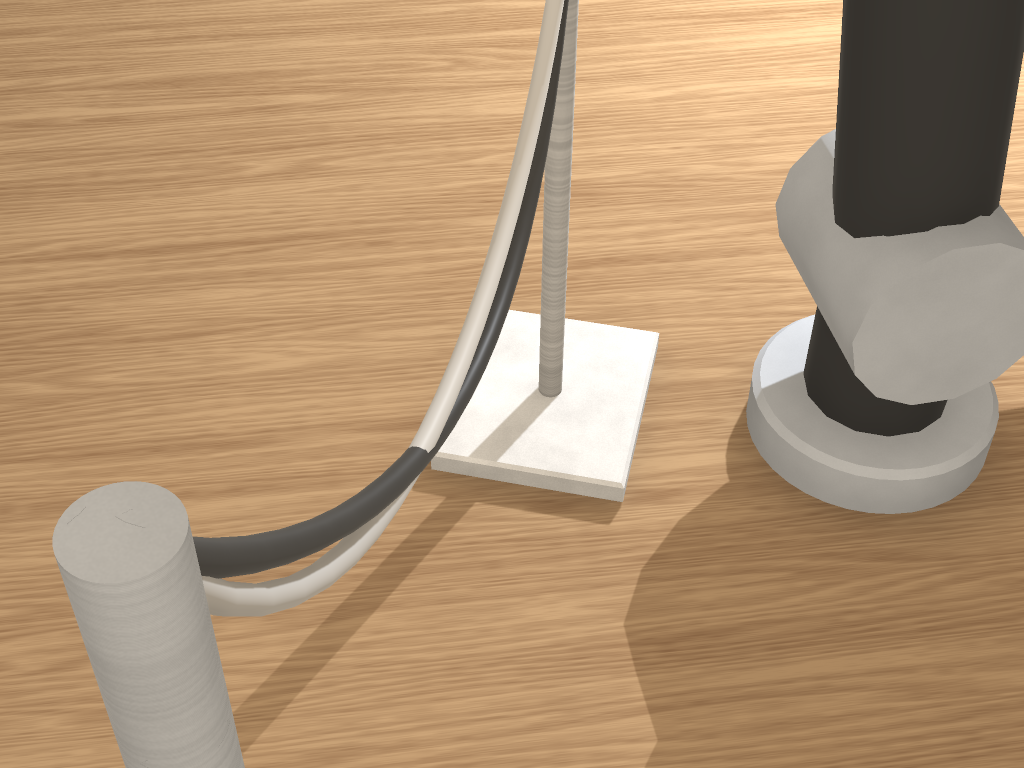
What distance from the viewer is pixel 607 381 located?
83.6cm

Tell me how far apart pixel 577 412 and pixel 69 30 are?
1.915 feet

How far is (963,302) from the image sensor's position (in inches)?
27.26

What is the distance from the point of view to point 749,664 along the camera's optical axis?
0.714m

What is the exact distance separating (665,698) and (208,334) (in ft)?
1.208

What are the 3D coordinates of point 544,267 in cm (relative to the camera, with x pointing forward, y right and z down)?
(76.3, 1.7, -6.2)

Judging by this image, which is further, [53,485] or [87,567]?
[53,485]

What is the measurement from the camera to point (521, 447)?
798 millimetres

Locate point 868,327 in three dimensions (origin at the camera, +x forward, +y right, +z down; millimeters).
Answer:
(691, 170, -27)

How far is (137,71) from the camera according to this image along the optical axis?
43.24 inches

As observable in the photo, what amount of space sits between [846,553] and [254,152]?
51.0 centimetres

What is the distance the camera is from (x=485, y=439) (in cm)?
80.2

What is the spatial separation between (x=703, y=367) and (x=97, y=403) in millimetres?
358

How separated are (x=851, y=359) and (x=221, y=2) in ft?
2.241

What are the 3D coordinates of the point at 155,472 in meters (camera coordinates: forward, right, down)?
(0.803, -0.198, 0.049)

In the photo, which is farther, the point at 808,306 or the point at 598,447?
the point at 808,306

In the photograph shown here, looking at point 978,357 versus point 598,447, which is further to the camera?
point 598,447

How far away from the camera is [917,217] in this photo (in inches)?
26.60

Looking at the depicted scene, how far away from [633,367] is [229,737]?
561 millimetres

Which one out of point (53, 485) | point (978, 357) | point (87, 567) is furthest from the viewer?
point (53, 485)

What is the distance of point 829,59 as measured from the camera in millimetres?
1118

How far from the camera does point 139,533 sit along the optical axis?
0.860ft

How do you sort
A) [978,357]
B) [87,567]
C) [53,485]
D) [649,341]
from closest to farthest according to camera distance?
[87,567] → [978,357] → [53,485] → [649,341]
